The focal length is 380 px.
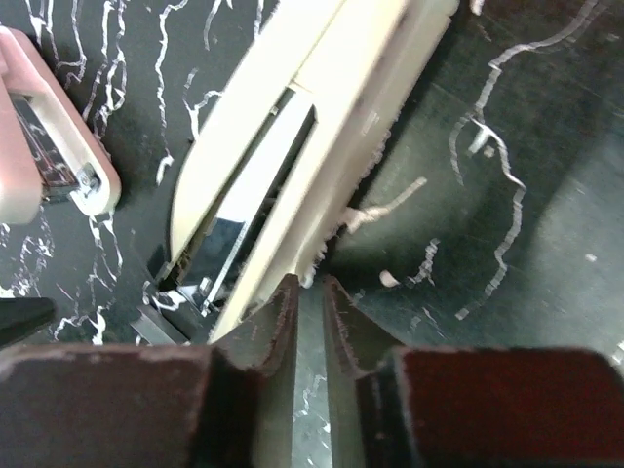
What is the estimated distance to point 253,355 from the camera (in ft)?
0.248

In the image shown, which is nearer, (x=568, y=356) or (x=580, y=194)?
(x=568, y=356)

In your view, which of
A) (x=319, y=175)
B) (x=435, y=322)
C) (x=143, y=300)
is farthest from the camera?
(x=143, y=300)

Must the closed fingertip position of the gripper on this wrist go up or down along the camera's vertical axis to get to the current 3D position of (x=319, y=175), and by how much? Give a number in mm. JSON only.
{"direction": "up", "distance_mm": 38}

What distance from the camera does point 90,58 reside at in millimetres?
181

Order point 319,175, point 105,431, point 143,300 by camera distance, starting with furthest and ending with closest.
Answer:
point 143,300, point 319,175, point 105,431

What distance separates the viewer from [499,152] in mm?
119

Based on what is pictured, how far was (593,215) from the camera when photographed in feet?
0.369

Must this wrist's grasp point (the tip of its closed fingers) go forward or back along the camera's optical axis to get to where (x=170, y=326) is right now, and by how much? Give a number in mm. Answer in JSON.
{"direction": "forward", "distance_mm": 48}

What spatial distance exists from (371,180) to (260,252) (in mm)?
48

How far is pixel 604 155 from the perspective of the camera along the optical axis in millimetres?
108

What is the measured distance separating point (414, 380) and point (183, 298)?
17.4cm

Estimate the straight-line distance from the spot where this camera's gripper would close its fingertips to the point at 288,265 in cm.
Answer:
2.0

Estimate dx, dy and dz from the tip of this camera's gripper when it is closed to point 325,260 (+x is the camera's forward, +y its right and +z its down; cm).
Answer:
(0.3, 0.5, -1.0)

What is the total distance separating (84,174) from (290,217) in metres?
0.128

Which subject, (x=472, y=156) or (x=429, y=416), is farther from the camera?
(x=472, y=156)

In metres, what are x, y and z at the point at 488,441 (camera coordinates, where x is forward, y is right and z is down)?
(0.030, 0.014, 0.016)

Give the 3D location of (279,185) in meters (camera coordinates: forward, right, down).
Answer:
(0.122, -0.012, -0.017)

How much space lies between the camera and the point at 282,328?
9.4 centimetres

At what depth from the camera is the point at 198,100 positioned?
0.161 metres

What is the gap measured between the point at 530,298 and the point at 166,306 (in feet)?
0.540

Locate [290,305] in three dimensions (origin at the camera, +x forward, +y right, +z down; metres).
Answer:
(0.112, -0.008, 0.020)

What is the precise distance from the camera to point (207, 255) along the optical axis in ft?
0.450

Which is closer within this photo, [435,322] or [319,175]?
[319,175]

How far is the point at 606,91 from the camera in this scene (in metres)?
0.105

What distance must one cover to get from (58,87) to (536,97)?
0.692 ft

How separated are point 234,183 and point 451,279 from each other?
8.2cm
